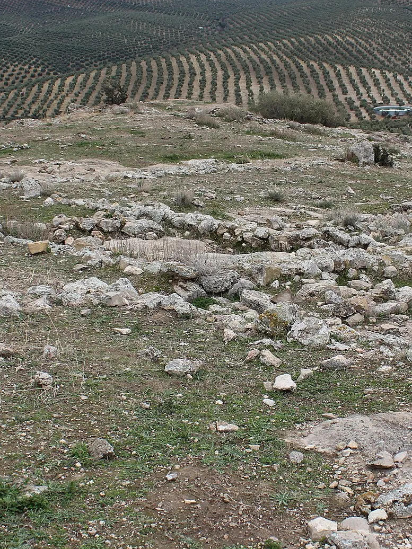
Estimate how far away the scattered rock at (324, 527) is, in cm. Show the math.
Edges: (307, 528), (338, 528)
True size ~ 18.3 cm
Size in the image = 338 - 307 = 31 px
Focal length ~ 570 px
Depth = focal length * true size / size in the image = 570 * 18.3 / 31 = 336.5 cm
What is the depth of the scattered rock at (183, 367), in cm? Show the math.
Edges: (164, 366), (201, 366)
True size ~ 32.9 cm
Size in the image = 201 - 164 = 37 px
Depth = focal length * true size / size in the image = 570 * 32.9 / 37 = 506.8 cm
